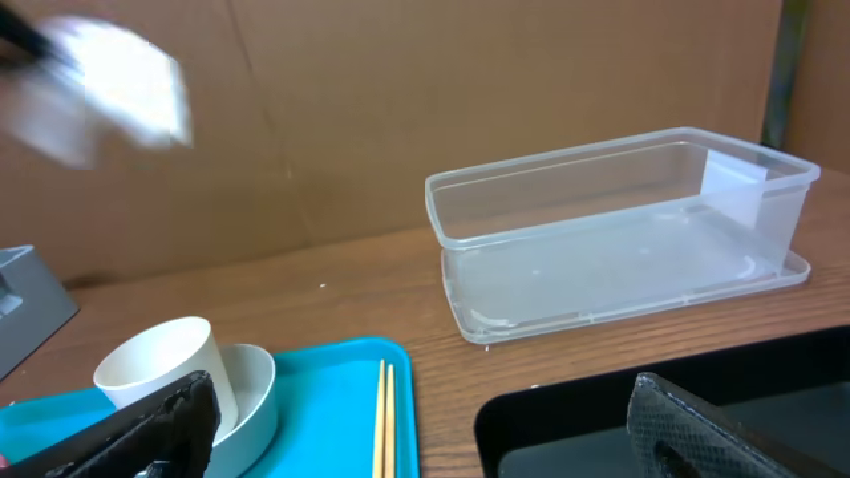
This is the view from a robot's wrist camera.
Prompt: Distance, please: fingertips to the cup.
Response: 29.2 cm

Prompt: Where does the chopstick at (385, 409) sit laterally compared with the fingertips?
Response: left by 2.8 cm

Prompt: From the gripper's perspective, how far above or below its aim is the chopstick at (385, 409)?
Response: down by 18.6 cm

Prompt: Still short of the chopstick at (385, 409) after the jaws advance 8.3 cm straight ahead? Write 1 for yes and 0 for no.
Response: 1

